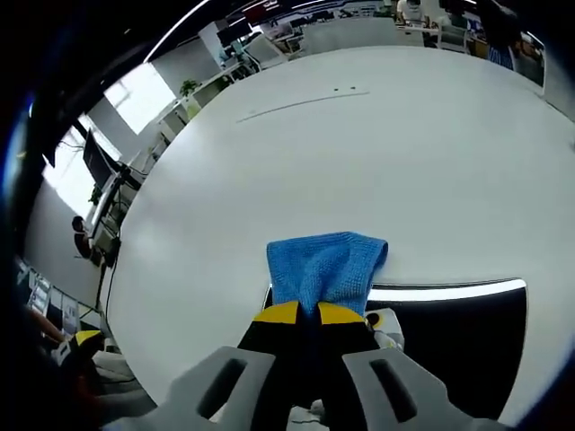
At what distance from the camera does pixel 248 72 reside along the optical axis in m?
3.19

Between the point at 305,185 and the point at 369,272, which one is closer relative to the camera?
the point at 369,272

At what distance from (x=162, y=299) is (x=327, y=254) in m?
0.24

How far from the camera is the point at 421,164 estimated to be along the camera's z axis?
0.538 feet

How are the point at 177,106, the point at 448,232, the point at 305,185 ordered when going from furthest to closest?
the point at 177,106 > the point at 305,185 > the point at 448,232

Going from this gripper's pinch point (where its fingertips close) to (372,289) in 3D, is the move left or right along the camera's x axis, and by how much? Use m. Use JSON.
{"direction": "right", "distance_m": 0.042}

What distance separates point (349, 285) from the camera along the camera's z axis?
0.10 meters

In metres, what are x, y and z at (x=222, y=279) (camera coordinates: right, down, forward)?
(-0.079, 0.063, 0.178)

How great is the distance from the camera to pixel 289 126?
282 mm

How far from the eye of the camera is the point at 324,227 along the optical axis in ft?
0.55

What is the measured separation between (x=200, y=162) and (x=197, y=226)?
177 millimetres

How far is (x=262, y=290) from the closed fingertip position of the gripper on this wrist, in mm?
53

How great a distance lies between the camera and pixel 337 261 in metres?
0.11

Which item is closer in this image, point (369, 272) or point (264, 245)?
point (369, 272)

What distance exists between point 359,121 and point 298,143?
9.3 cm

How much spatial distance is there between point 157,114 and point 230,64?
92.47 inches

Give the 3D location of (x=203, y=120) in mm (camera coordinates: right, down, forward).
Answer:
(-338, -348, 546)

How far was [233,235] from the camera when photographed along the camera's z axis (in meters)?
0.20

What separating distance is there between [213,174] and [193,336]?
0.806 feet

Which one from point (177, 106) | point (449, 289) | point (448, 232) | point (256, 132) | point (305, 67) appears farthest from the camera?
point (177, 106)

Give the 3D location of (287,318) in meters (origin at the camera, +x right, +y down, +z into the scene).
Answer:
(-0.005, 0.050, 0.086)

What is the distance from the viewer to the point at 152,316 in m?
0.19

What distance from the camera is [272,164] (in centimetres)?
24.1

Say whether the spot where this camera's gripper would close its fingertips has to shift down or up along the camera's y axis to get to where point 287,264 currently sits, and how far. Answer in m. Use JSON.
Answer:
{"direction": "up", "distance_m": 0.025}

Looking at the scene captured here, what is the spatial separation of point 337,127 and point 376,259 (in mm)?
201

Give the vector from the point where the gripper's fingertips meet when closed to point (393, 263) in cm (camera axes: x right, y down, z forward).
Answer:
(6.2, -2.1, 0.3)

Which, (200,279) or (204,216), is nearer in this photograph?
(200,279)
